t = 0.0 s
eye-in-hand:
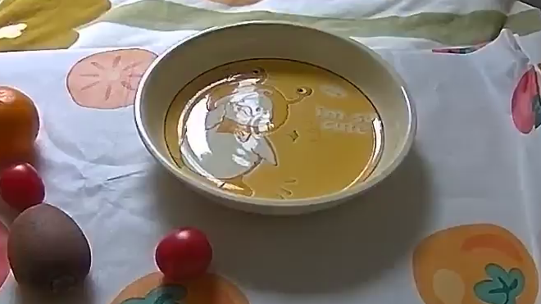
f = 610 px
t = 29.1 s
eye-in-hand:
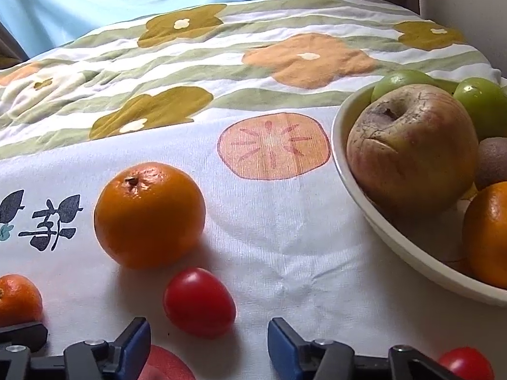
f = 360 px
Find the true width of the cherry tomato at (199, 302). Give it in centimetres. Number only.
3.6
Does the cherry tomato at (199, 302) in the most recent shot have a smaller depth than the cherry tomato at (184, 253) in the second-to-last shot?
Yep.
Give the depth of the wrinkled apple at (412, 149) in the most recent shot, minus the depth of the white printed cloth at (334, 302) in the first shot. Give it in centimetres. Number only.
-22.1
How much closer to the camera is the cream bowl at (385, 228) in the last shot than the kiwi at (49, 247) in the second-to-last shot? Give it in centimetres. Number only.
20.0
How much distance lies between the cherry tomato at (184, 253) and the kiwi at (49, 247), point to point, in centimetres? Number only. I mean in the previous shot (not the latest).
8.0
